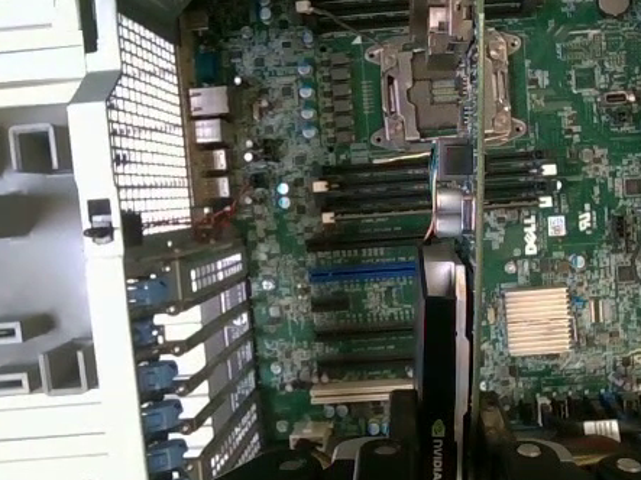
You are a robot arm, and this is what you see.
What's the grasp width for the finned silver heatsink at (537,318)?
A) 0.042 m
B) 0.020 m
A
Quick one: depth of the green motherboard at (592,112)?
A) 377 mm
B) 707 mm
A
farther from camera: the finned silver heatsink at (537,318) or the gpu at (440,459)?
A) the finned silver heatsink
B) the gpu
A
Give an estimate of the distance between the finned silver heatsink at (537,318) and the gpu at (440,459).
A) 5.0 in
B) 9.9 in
B
